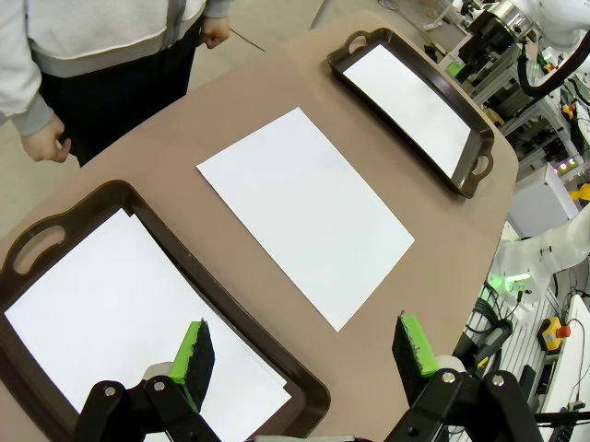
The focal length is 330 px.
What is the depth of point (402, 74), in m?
0.685
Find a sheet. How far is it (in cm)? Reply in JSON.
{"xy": [286, 181], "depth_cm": 48.0}
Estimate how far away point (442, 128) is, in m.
0.664
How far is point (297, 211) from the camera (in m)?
0.471
